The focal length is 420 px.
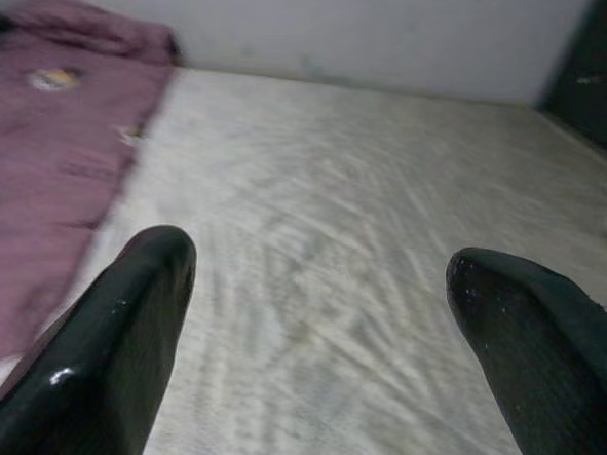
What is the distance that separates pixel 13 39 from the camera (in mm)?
1065

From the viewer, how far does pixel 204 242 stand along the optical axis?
25.68 inches

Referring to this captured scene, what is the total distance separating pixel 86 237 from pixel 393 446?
19.47 inches

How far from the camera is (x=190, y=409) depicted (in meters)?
0.443

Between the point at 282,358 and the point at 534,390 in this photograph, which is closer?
the point at 534,390

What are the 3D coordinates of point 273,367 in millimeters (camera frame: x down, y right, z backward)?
(168, -36, -499)

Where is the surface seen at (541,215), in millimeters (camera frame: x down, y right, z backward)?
(-27, 513, -902)

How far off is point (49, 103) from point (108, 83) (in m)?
0.154

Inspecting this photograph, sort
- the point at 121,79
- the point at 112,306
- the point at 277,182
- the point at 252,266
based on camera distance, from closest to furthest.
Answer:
the point at 112,306 < the point at 252,266 < the point at 277,182 < the point at 121,79

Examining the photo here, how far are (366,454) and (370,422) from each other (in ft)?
0.118

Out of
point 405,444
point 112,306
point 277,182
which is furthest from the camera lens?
point 277,182

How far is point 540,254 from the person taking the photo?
783 mm

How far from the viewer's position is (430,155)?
1.044 meters

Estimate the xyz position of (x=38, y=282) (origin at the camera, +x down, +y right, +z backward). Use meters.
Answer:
(0.069, -0.332, -0.514)

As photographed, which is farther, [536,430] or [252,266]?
[252,266]

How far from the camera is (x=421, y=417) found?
477 millimetres

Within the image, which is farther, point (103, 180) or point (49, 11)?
point (49, 11)

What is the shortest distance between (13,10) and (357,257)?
110.0 cm

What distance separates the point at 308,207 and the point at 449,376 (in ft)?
1.231

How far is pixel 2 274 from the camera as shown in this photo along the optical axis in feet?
1.697

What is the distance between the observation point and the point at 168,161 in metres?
0.821

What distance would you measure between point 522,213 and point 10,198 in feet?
3.134

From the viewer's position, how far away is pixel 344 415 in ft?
1.526
